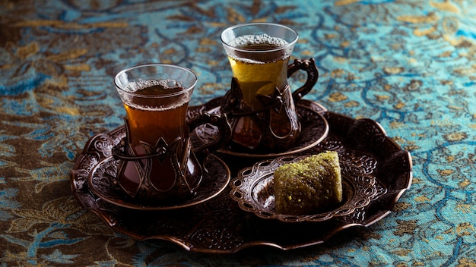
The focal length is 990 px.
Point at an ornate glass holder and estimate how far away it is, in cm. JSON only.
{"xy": [268, 113], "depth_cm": 80.2}
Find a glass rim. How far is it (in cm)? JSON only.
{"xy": [155, 65], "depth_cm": 75.5}
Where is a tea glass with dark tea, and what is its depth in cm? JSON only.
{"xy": [160, 133], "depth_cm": 72.6}
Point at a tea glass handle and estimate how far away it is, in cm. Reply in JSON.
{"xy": [221, 129], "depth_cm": 74.7}
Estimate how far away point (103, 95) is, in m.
0.973
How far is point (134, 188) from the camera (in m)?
0.737
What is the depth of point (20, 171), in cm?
81.2
